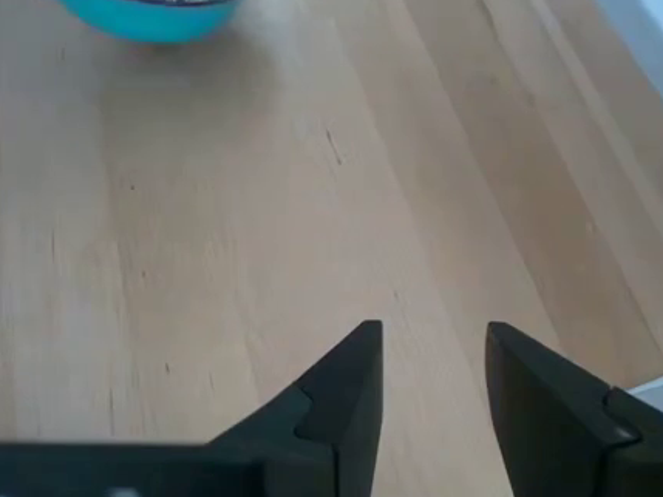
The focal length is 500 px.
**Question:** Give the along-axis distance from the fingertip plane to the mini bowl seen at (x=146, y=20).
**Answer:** About 16.4cm along the axis.

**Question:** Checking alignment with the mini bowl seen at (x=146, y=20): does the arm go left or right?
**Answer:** That's left.

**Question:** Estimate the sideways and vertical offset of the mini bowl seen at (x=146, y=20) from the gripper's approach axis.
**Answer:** Move 12.3cm left and 8.4cm up.

